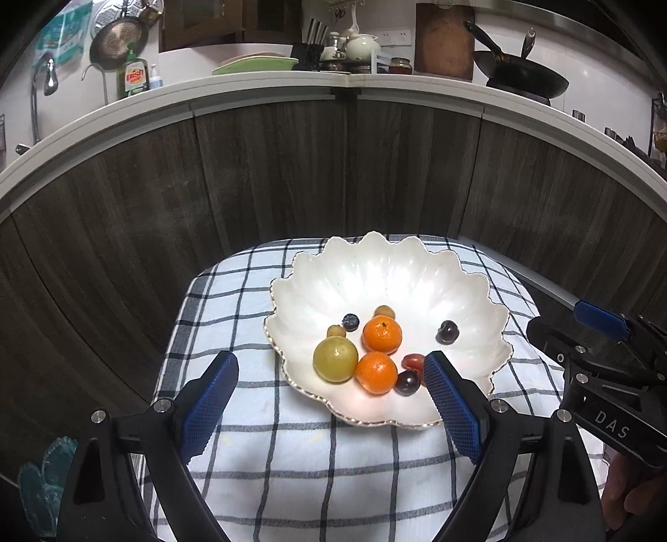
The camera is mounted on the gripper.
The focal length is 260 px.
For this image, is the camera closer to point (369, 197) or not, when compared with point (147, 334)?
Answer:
No.
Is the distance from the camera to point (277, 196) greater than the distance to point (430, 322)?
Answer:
Yes.
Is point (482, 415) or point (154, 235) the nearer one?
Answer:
Point (482, 415).
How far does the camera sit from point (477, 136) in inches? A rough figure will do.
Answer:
17 inches.
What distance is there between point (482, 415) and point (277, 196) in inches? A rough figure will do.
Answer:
25 inches.
